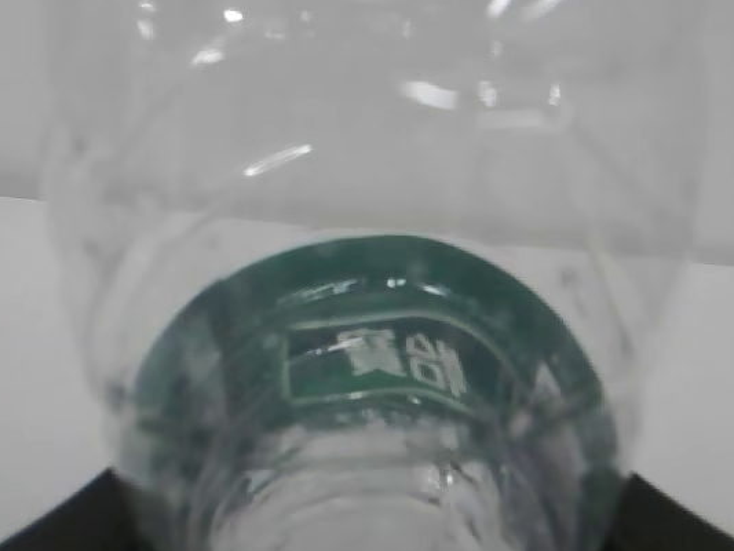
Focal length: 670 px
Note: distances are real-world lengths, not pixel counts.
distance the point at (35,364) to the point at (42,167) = 159 millimetres
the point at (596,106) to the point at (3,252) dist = 330 millimetres
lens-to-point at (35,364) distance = 308 millimetres
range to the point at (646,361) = 322 millimetres
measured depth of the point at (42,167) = 416 millimetres
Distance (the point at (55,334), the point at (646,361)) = 281 millimetres
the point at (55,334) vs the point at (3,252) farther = the point at (3,252)
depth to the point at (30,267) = 365 millimetres
